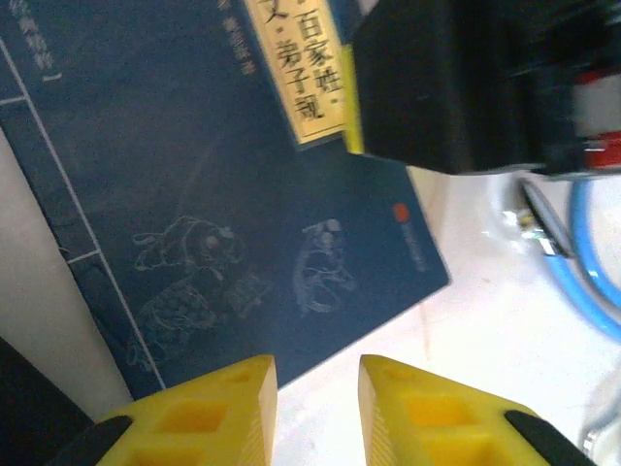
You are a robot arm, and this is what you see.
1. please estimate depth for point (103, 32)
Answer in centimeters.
12.2
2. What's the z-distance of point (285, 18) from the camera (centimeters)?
14.6
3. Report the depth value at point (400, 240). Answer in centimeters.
16.4
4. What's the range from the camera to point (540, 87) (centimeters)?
8.0
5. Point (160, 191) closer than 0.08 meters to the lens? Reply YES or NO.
NO.
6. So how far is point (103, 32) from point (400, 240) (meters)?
0.132
